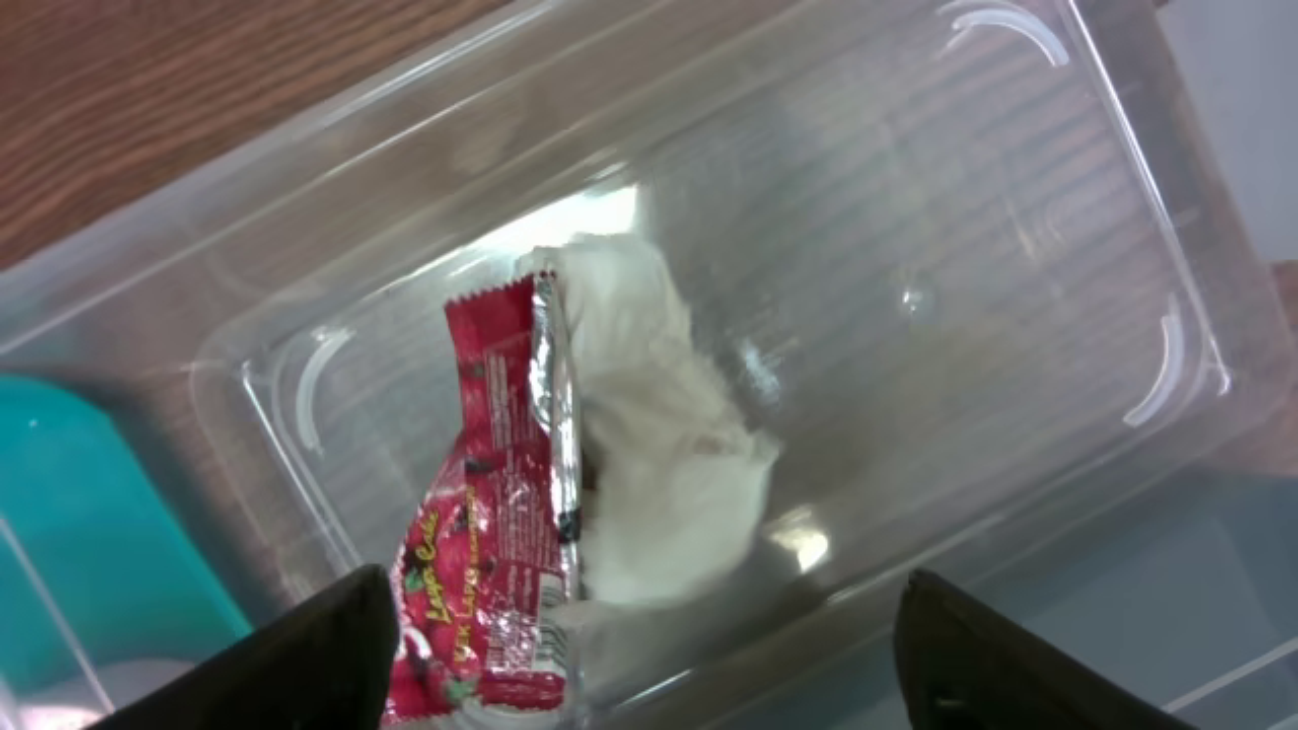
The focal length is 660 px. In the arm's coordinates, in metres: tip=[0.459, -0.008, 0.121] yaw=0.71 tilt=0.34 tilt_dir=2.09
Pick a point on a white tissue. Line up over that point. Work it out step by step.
White tissue: at (674, 507)
Going straight down, the gripper lands at: (624, 465)
Gap right in the picture ≈ 0.014 m
Gap up in the picture ≈ -0.012 m
Picture right, in the arm's axes = (cos(yaw), sin(yaw)) = (cos(0.71), sin(0.71)) = (0.758, 0.652)
Picture up, in the arm's axes = (-sin(yaw), cos(yaw)) = (-0.652, 0.758)
Move = gap right × picture right + gap up × picture up = 0.014 × (0.758, 0.652) + (-0.012) × (-0.652, 0.758) = (0.018, 0.000) m
New position = tip + move = (0.459, -0.008) + (0.018, 0.000) = (0.477, -0.008) m
Length of the move = √(0.018² + 0.000²) = 0.018 m
Already lined up (within 0.02 m)? 0.018 < 0.02, so yes
